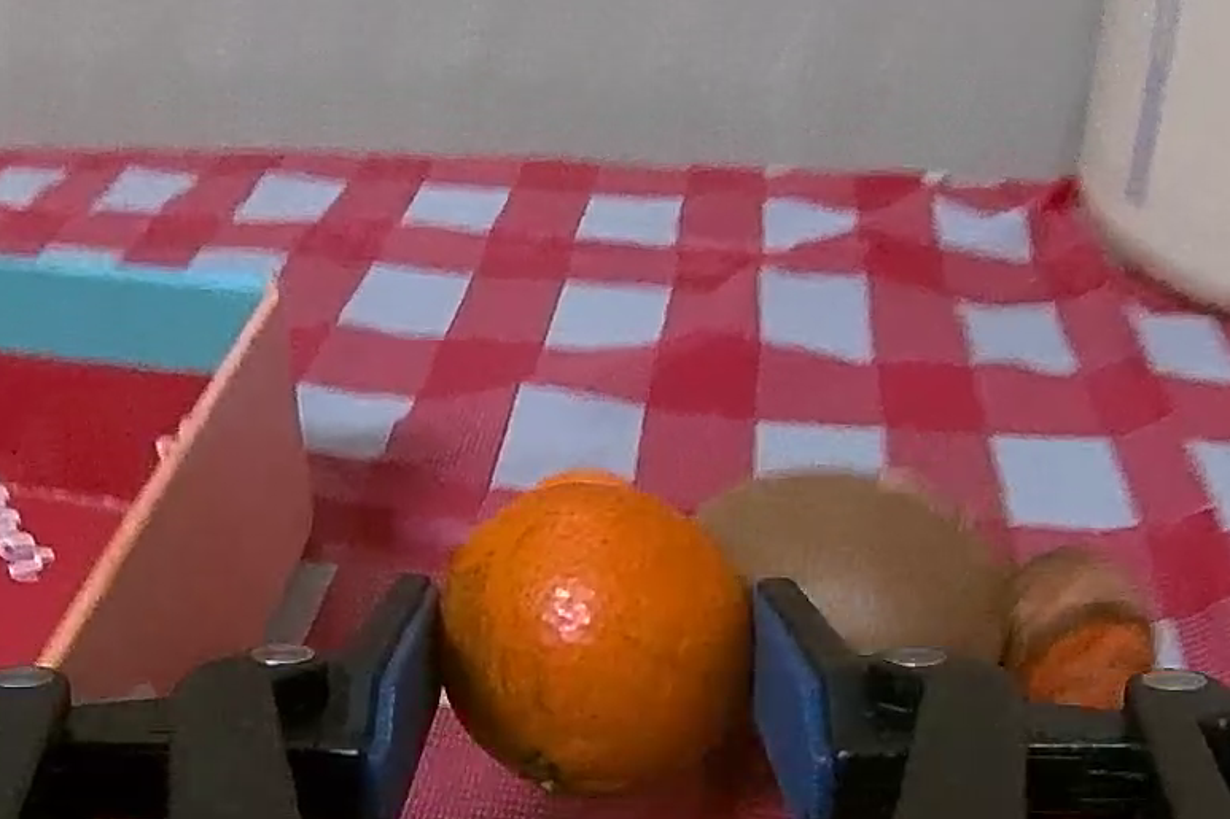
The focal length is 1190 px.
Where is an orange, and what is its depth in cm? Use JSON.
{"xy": [592, 616], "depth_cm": 13.1}
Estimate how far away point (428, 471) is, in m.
0.258
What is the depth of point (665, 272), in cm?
33.7
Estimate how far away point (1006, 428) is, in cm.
27.1
